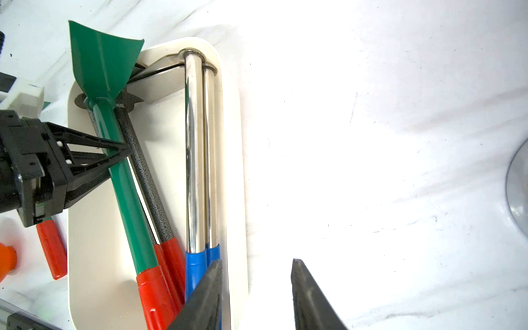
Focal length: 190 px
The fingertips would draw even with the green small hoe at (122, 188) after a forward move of 12 cm.
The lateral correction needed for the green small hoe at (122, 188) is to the left.
